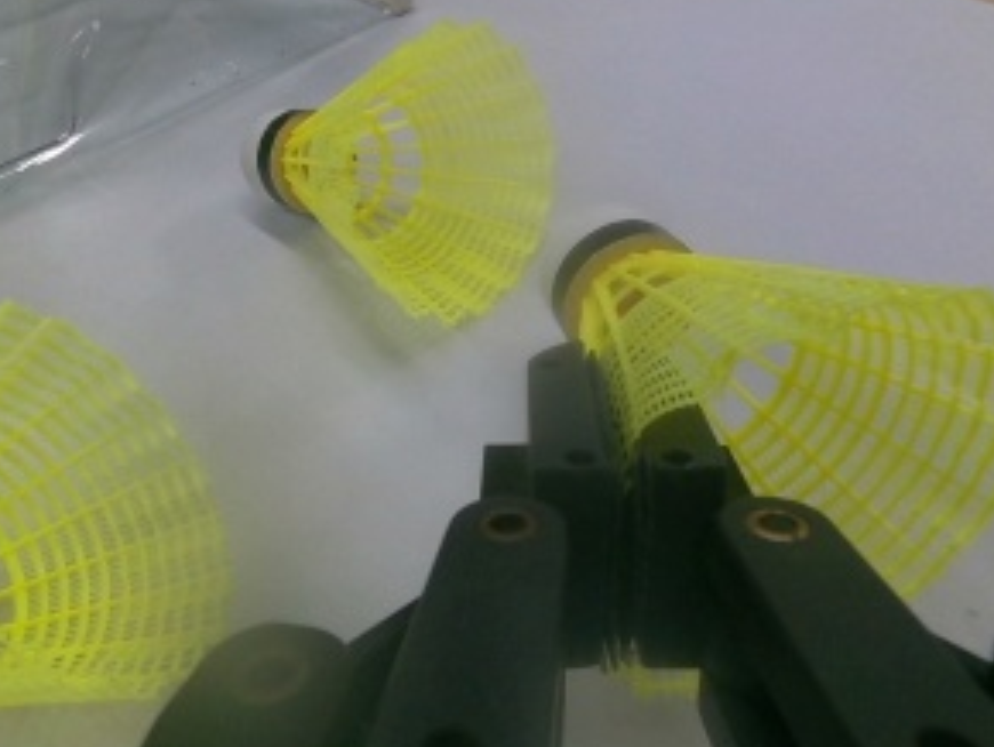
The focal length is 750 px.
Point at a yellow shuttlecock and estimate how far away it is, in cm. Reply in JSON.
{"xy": [413, 162], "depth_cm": 19.4}
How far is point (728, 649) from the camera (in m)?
0.072
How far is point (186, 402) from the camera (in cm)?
16.7
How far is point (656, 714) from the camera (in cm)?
11.6
